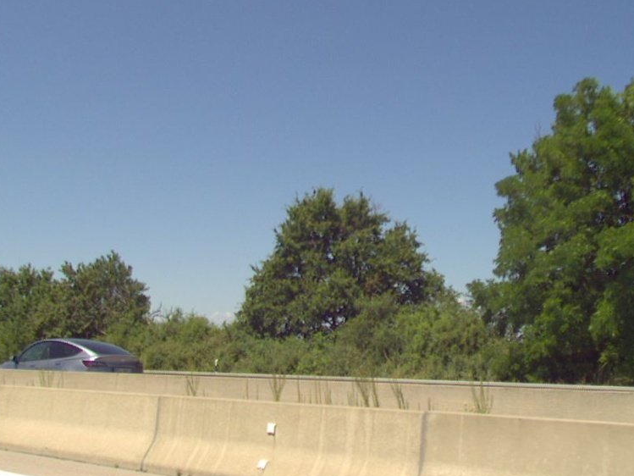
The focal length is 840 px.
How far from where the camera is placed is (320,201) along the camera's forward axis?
46.7m

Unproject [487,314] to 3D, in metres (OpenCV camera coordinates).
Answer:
(6.45, 2.88, 32.34)

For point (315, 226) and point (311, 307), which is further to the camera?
point (315, 226)

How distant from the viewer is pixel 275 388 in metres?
11.2

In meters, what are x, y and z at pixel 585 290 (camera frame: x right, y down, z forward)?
(11.40, 2.22, 36.51)

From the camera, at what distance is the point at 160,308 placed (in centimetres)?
5552

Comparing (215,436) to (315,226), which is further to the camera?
(315,226)

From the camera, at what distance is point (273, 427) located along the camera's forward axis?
26.8ft

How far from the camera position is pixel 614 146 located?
31192 millimetres

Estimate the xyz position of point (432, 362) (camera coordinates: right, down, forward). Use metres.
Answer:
(4.91, 5.16, 35.81)

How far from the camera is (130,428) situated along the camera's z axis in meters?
9.52

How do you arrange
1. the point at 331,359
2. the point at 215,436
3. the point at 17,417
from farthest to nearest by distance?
the point at 331,359 > the point at 17,417 > the point at 215,436

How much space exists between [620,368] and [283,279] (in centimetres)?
2214

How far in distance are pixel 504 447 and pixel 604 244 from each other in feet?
78.7

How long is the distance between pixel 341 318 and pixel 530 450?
40.5 metres

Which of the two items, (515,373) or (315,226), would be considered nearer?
(515,373)

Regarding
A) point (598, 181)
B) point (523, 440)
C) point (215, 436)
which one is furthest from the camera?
point (598, 181)

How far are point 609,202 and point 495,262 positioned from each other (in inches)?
188

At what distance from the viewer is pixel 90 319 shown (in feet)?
190

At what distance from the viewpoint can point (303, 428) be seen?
7.95 metres

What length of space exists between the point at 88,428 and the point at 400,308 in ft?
104

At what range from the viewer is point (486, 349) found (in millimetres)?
35629

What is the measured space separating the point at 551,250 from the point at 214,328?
21001mm
